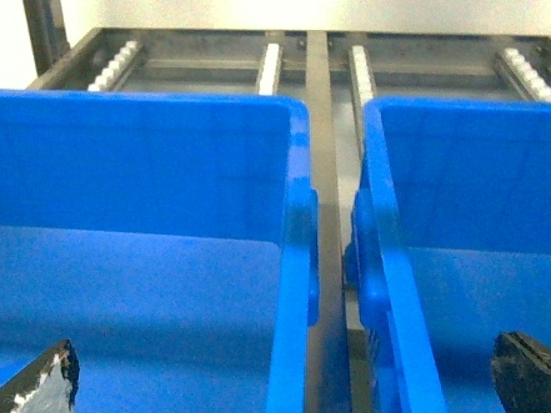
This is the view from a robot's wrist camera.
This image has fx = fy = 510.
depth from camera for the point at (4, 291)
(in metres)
0.466 metres
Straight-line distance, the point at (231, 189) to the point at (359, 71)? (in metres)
0.531 metres
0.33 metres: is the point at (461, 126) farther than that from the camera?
yes
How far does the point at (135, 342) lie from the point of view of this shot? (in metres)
0.422 metres
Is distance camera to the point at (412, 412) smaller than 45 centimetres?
yes
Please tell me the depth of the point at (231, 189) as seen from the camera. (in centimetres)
48.3 centimetres
